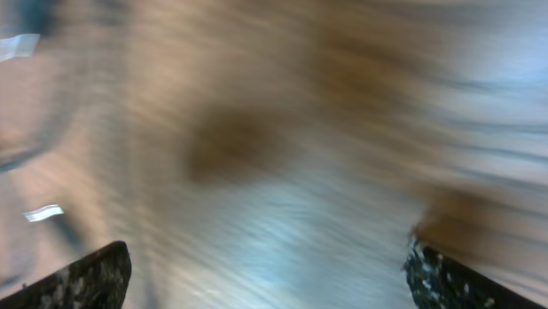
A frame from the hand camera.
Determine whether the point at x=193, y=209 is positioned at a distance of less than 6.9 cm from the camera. no
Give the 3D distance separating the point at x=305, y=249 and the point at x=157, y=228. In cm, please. 7.1
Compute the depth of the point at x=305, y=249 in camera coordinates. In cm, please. 11.0
